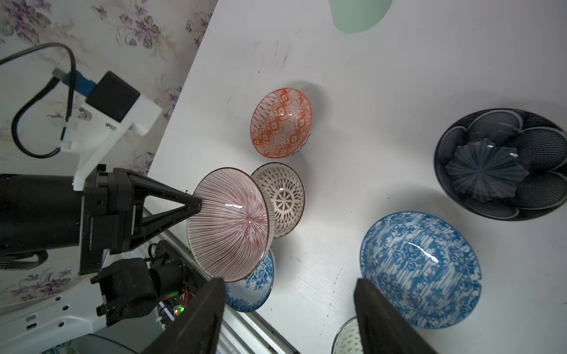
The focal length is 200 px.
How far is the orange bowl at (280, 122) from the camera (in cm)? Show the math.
Physical size ≈ 10.9 cm
Edges: (250, 123), (311, 123)
Apparent size = 311 − 250 = 61 px
Distance = focal length × physical size ÷ apparent size = 200 × 10.9 ÷ 61 = 35.7 cm
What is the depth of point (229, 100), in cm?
47.1
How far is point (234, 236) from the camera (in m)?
0.253
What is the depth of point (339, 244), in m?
0.316
